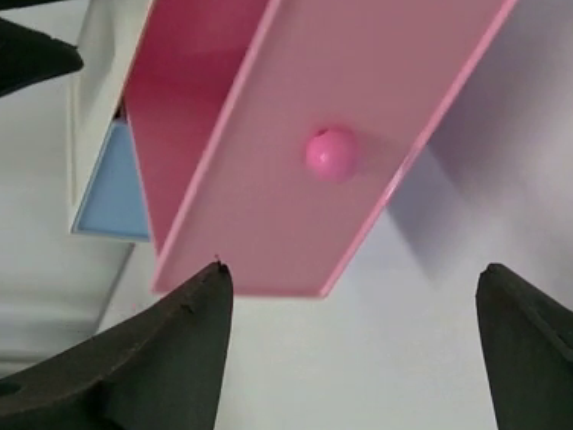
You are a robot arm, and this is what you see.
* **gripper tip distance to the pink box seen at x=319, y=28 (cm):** 7.4
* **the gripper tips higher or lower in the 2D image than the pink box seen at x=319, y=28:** lower
